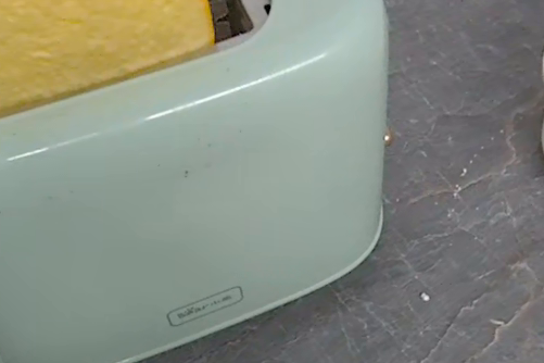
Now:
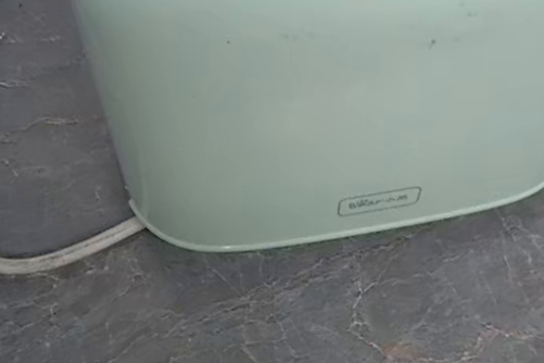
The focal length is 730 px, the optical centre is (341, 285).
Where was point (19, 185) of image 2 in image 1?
out of view
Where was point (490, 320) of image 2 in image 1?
out of view
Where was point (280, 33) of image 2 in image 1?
[44, 195]
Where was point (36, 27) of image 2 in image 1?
out of view
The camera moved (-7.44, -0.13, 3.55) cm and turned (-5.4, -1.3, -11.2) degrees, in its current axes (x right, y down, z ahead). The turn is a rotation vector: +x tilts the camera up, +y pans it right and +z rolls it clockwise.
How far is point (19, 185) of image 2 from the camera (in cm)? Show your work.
In image 1: out of view, so can't triangulate
Estimated depth: about 36.9 cm
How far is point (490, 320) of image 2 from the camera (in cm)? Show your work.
In image 1: out of view, so can't triangulate
Estimated depth: about 35.8 cm
